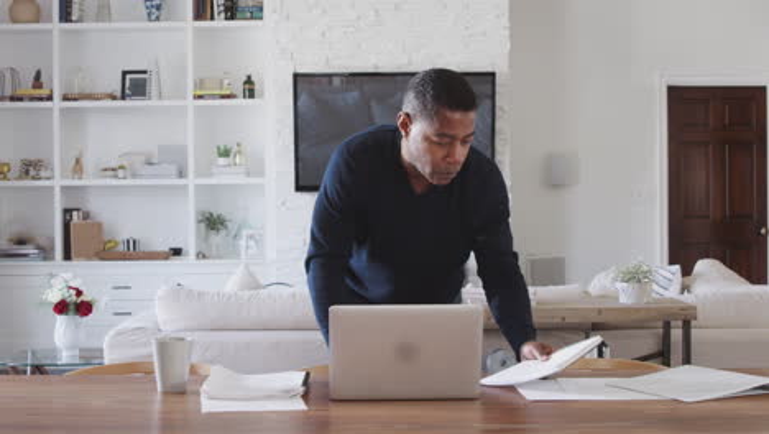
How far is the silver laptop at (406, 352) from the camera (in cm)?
185.2
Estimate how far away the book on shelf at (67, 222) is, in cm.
690.0
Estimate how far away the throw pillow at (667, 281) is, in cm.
447.3
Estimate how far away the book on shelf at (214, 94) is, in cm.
680.5
